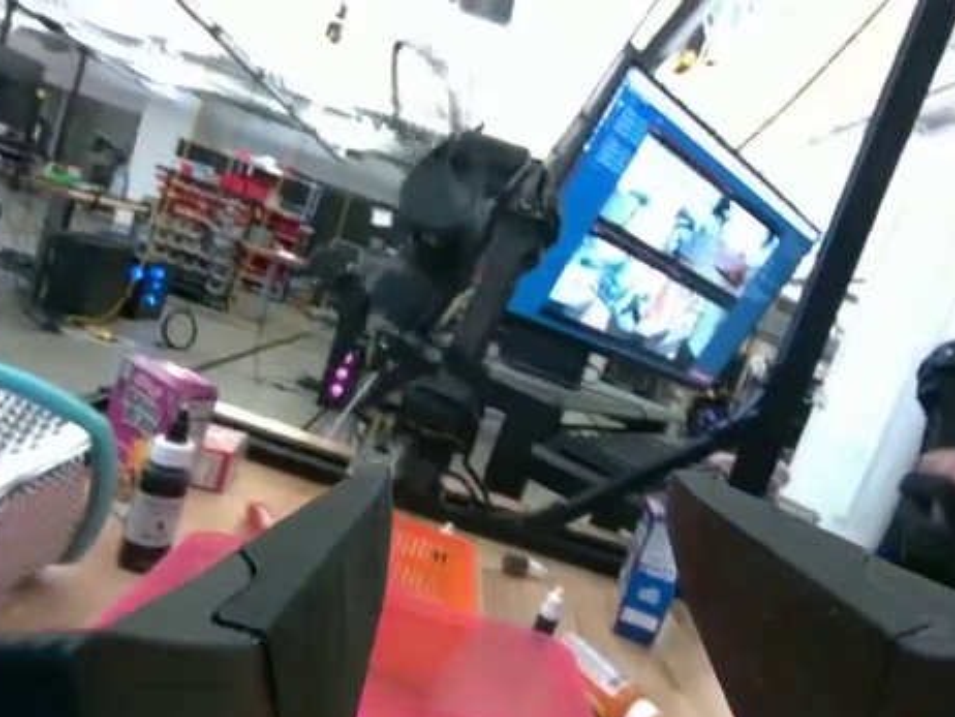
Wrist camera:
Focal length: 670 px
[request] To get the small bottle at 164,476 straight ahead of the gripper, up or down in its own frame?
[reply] down
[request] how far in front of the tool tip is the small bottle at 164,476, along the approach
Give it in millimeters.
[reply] 302
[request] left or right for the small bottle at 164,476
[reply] left
